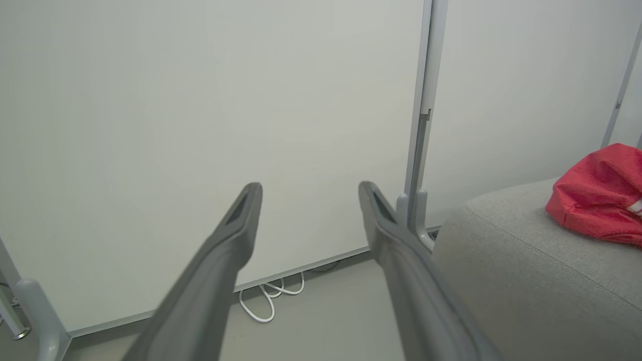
Prompt: Which is nearer to us in this shot, the spot at pixel (507, 200) or the spot at pixel (583, 251)?
Response: the spot at pixel (583, 251)

Prompt: What is the true 3D distance from the spot at pixel (412, 221) to the spot at pixel (150, 84), in millimetres?
Response: 828 millimeters

Prompt: I'd like to know the distance between the spot at pixel (507, 200) and the spot at pixel (483, 309). Answer in millimetres.
Response: 223 millimeters

Prompt: how far apart the spot at pixel (209, 79) and the spot at pixel (583, 251)
Answer in millimetres.
Response: 704 millimeters

Prompt: At what distance from the camera does the spot at pixel (209, 79) appear, in millimetres?
Response: 493 millimeters

